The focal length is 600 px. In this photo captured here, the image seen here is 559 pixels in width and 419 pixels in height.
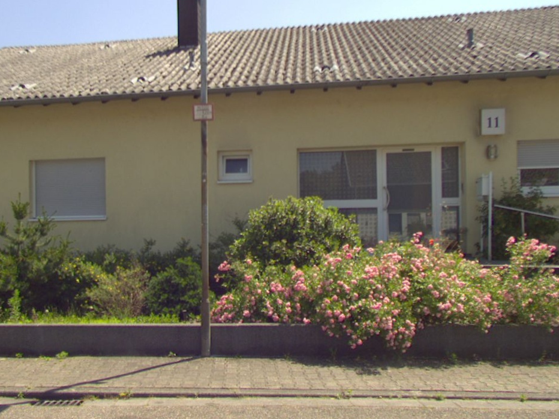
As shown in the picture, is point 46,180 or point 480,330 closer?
point 480,330

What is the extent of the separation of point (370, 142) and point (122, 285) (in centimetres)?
526

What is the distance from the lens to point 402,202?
38.2 feet

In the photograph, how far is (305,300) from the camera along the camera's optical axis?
24.6ft

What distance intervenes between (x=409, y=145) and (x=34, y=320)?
733 cm

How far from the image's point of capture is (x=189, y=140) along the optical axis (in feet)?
37.5

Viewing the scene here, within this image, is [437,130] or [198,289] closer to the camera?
[198,289]

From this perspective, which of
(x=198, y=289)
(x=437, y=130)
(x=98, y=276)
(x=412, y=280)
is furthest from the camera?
(x=437, y=130)

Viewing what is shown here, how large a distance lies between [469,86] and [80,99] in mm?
6990

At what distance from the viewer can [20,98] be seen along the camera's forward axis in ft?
35.8

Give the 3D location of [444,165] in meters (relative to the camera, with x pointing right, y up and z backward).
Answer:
(3.00, 0.78, -11.68)

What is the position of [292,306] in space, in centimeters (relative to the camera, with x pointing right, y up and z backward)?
(15, -115, -737)

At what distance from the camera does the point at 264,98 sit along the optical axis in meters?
11.5

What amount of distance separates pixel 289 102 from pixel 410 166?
2.55m

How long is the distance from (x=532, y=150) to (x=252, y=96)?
5035 millimetres

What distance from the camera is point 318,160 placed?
466 inches

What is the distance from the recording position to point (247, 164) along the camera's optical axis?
11564mm

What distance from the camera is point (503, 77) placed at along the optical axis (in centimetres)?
1069

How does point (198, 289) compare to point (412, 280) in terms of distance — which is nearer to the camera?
point (412, 280)

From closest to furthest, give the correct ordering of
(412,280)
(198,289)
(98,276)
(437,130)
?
(412,280)
(198,289)
(98,276)
(437,130)

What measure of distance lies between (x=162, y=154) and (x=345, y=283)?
550 centimetres

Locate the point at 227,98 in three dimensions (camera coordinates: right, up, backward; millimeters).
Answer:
(-1007, 2063, -11447)

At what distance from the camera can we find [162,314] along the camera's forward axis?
811 cm
